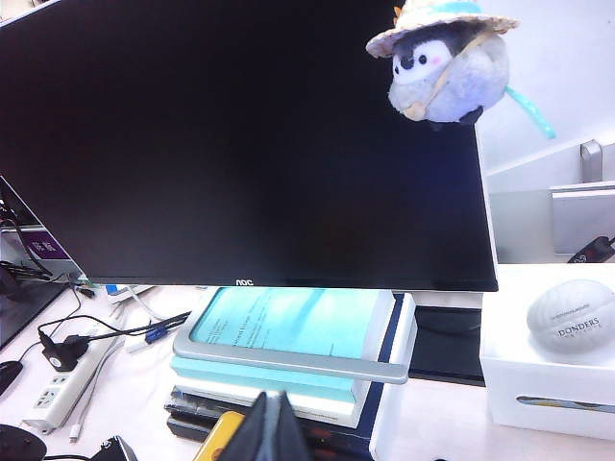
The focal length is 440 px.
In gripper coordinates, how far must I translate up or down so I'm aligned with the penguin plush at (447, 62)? 1.6 inches up
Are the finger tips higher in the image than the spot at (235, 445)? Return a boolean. True
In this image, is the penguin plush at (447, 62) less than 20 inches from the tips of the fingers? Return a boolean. True
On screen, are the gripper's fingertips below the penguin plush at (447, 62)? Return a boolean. True
